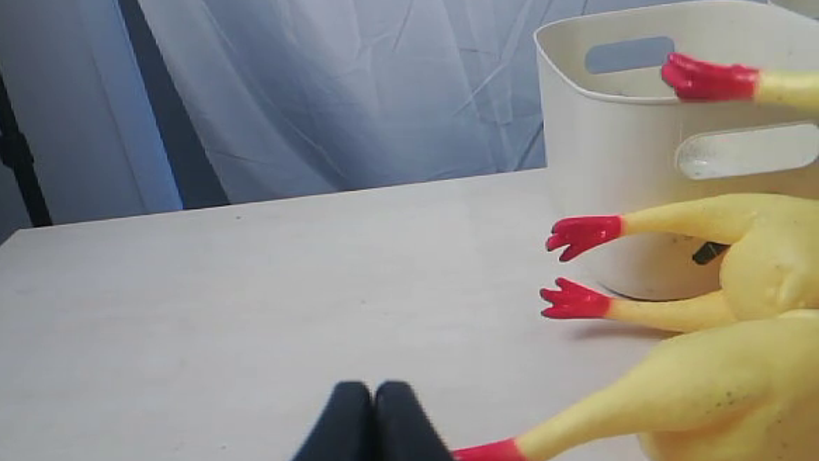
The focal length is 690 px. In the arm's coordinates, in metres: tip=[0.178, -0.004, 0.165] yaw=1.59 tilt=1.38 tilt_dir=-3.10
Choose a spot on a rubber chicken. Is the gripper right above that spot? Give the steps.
Rubber chicken: pixel (721, 402)
Where the gripper would land: below the image
Offset right in the image ≈ 0.125 m
Offset up in the image ≈ 0.118 m
Image right, in the arm's axes = (cos(yaw), sin(yaw)) = (cos(1.59), sin(1.59)) = (-0.019, 1.000)
Image up, in the arm's axes = (-sin(yaw), cos(yaw)) = (-1.000, -0.019)
Move = offset right · image right + offset up · image up = 0.125 · (-0.019, 1.000) + 0.118 · (-1.000, -0.019) = (-0.120, 0.123) m
New position = tip + move = (0.178, -0.004) + (-0.120, 0.123) = (0.058, 0.119) m
Distance to move = √((-0.120)² + 0.123²) = 0.172 m
Lined up (within 0.02 m)? 0.172 ≥ 0.02, so no
